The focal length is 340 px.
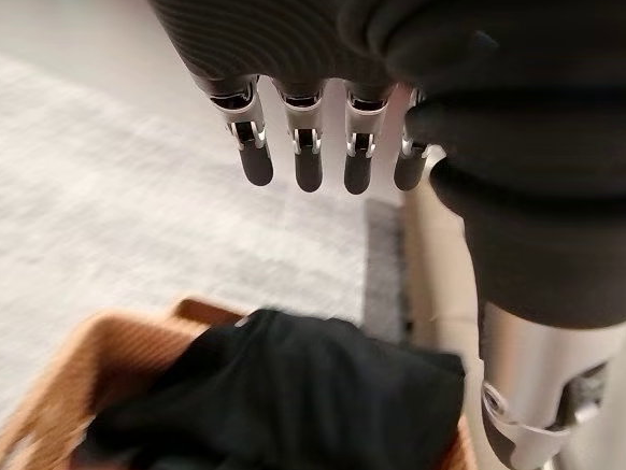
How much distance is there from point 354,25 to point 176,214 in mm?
732

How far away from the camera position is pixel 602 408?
0.30m

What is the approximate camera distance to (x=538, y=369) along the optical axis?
0.07 m

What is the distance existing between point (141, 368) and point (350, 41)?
1.128 ft

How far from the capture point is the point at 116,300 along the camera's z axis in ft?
1.78

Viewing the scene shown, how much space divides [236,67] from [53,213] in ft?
2.30

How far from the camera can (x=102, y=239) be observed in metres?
0.62

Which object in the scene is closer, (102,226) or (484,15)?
(484,15)

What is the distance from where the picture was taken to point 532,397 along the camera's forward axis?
68mm

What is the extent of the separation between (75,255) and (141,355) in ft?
1.20

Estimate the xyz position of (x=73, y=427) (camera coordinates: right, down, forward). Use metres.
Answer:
(-0.197, 0.159, 0.276)

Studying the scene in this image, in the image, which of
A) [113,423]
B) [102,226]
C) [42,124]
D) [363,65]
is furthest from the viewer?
[42,124]

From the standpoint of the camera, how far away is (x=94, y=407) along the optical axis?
30.0cm

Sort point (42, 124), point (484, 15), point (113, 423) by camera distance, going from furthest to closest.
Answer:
1. point (42, 124)
2. point (113, 423)
3. point (484, 15)

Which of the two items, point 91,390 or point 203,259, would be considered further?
point 203,259

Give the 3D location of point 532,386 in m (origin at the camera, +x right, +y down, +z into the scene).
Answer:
(0.046, 0.032, 0.067)

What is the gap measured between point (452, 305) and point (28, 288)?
2.054 ft

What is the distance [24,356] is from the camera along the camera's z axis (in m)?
0.45

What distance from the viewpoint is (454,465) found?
31.0 centimetres

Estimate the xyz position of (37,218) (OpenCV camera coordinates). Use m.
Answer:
(-0.479, -0.026, 0.609)

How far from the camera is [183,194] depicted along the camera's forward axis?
0.78 m

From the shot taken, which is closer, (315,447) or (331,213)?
(315,447)

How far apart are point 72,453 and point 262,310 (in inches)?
7.56
